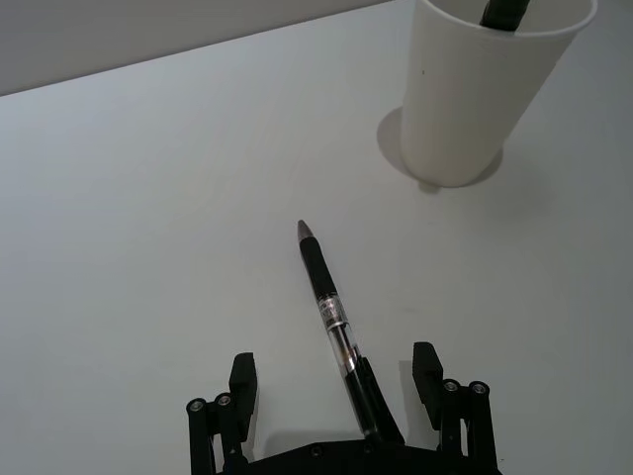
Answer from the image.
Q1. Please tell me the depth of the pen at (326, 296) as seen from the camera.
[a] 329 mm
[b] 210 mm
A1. b

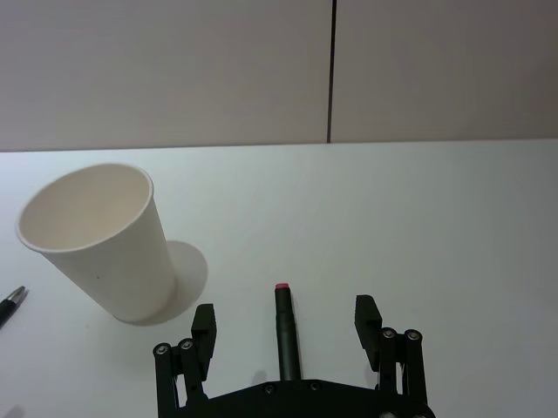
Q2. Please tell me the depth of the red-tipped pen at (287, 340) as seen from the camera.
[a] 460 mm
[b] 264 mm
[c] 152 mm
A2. b

